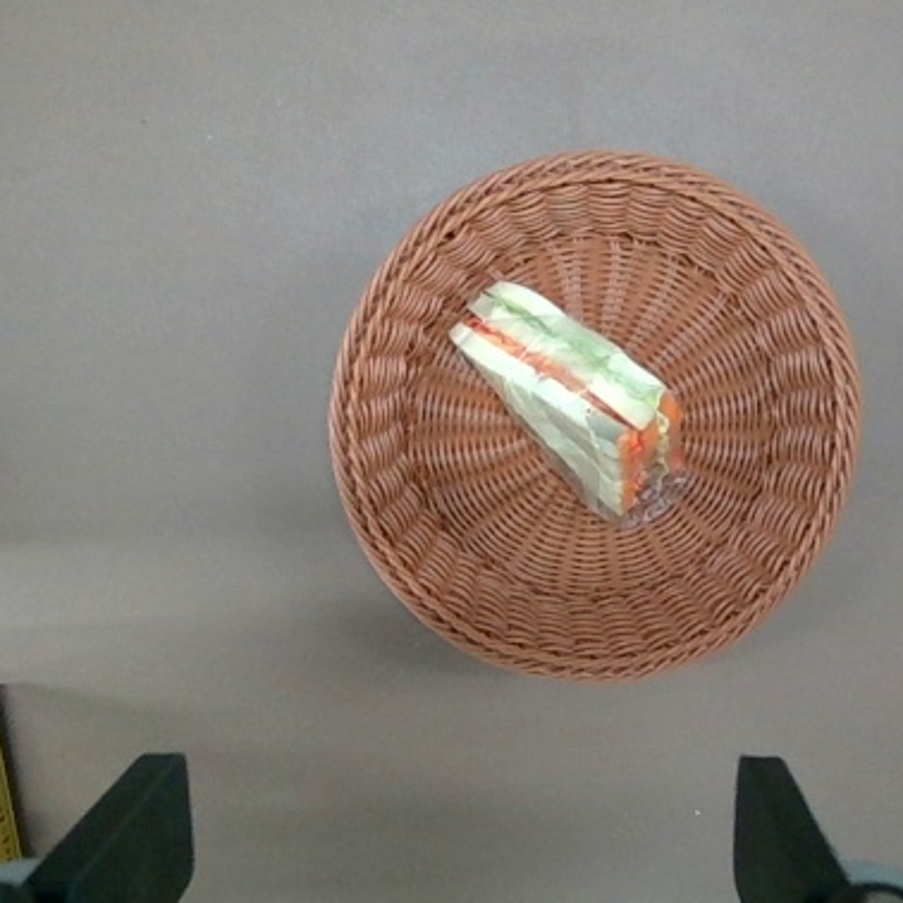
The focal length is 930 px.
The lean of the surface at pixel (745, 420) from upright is 84 degrees.
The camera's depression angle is 80 degrees.
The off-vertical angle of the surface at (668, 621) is 32 degrees.
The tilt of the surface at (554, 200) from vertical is 32 degrees.
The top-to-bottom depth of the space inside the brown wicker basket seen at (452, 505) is 1.8 in.
